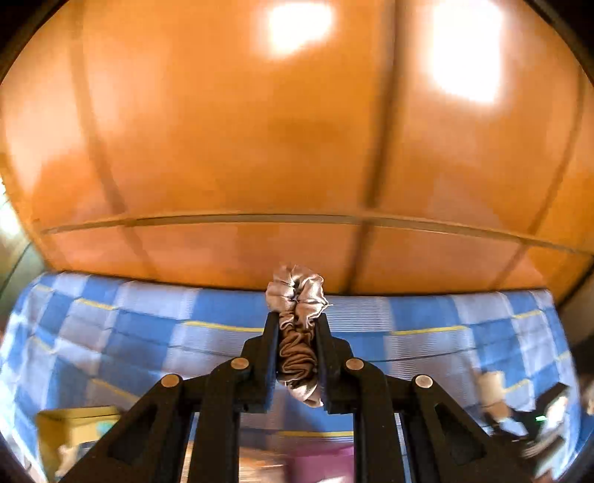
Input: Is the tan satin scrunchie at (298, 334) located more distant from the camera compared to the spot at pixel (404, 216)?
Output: no
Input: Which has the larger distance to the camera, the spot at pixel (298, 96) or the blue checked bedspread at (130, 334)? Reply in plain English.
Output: Between the spot at pixel (298, 96) and the blue checked bedspread at (130, 334), the object deeper in the scene is the blue checked bedspread at (130, 334).
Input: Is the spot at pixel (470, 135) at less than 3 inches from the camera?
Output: no
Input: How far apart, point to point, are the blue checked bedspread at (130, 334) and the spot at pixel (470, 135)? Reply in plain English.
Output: Measured in 3D, the distance from the blue checked bedspread at (130, 334) to the spot at pixel (470, 135) is 23.9 inches.
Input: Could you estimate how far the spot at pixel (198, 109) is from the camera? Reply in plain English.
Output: The camera is separated from the spot at pixel (198, 109) by 7.6 inches.
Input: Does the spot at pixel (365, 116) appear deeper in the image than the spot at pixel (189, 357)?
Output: no
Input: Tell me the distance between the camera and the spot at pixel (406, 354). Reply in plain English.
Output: The z-distance from the camera to the spot at pixel (406, 354) is 12.3 inches.
